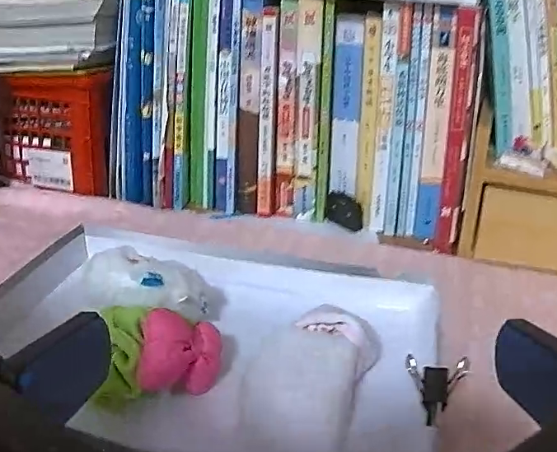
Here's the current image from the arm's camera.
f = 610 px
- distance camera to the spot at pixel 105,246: 19.9 in
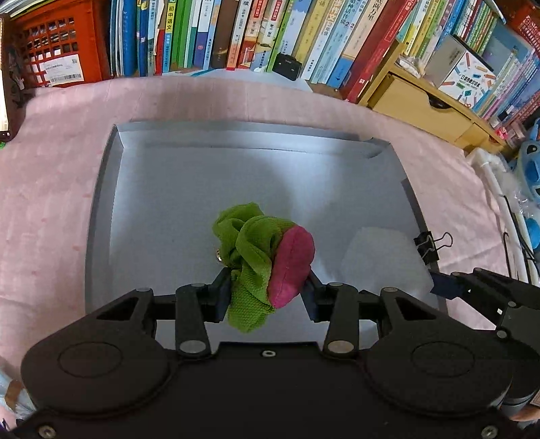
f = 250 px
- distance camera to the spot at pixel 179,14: 8.4 in
